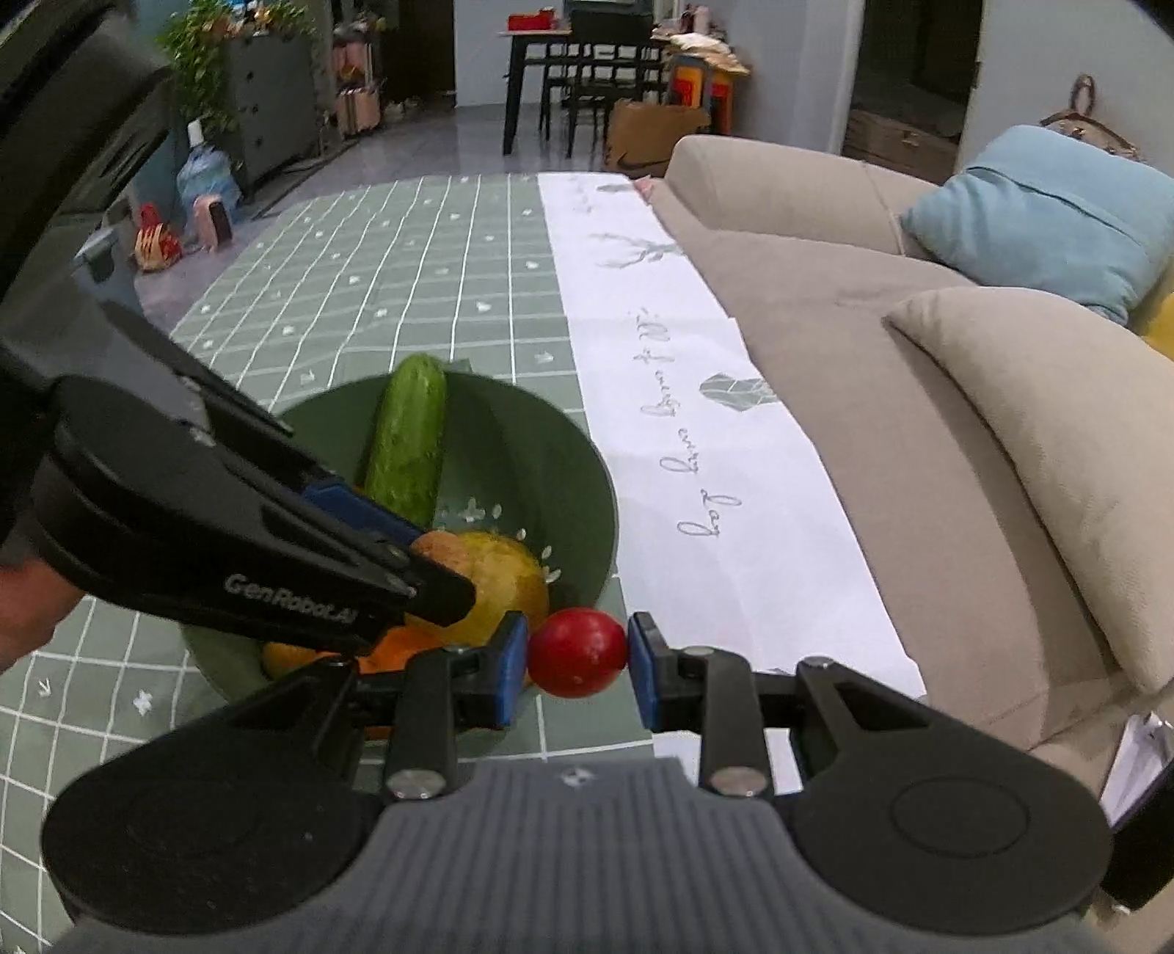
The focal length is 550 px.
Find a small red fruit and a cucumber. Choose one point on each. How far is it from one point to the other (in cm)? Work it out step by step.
Small red fruit: pixel (577, 657), depth: about 13.3 cm
Cucumber: pixel (405, 461), depth: about 24.0 cm
Offset in the image plane: about 9.6 cm
Depth offset = 24.0 - 13.3 = 10.7 cm
Total distance = sqrt(offset in the image plane^2 + depth offset^2) = sqrt(9.6^2 + 10.7^2) = 14.4 cm
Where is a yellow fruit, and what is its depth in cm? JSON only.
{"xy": [507, 577], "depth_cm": 21.8}
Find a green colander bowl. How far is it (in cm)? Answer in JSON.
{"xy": [523, 475], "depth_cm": 28.7}
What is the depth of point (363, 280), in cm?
53.2
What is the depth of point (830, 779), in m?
0.054
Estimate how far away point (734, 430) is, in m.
0.376
